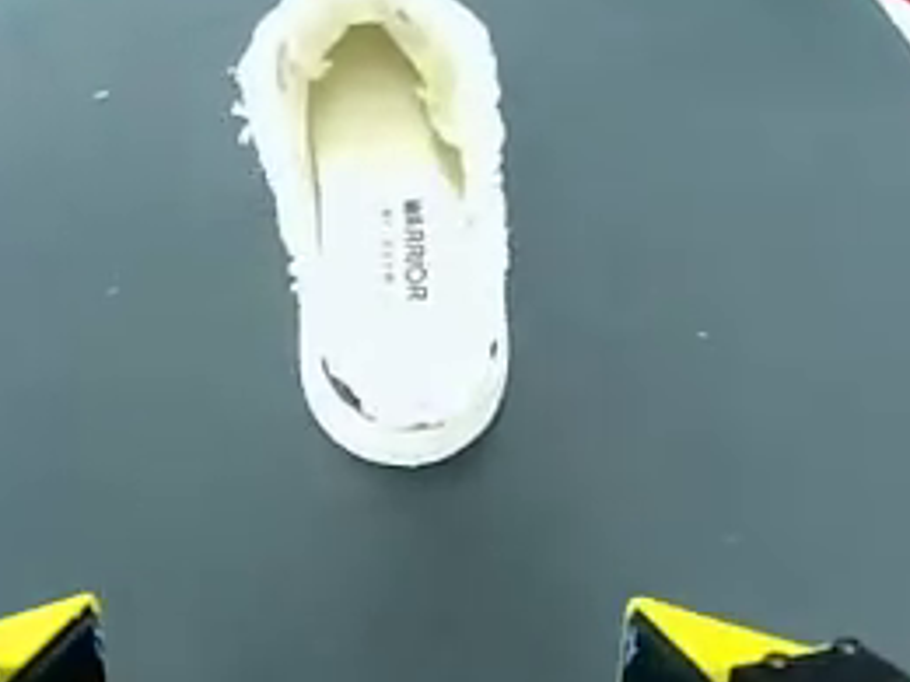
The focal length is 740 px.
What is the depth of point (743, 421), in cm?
27.1
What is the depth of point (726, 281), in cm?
30.1
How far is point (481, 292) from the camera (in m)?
0.275
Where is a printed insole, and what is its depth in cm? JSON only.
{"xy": [393, 309], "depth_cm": 27.6}
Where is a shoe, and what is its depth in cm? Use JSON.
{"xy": [369, 75], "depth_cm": 30.3}
